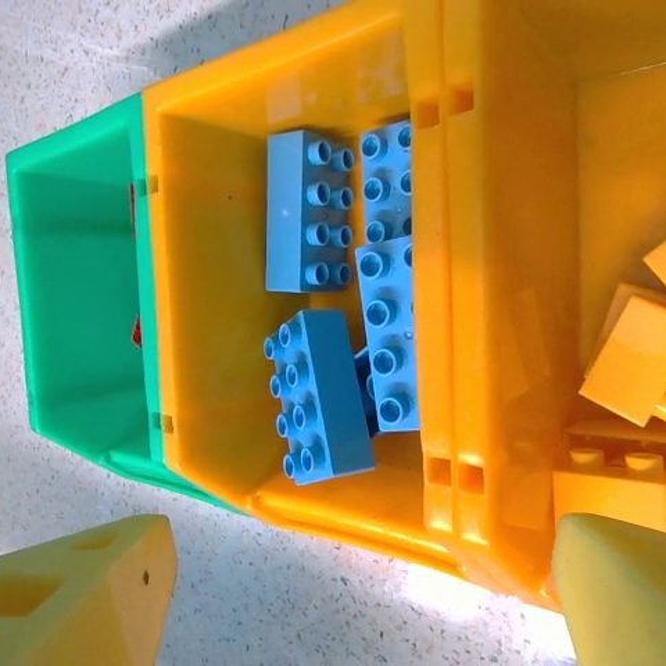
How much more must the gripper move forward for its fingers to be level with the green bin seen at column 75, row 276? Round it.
Still 20 centimeters.
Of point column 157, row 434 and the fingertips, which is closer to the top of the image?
Point column 157, row 434 is nearer the top of the image than the fingertips.
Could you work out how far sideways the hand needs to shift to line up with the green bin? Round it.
Roughly 15 centimeters left for the green bin.
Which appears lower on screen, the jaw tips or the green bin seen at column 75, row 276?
The jaw tips are lower in the photo.
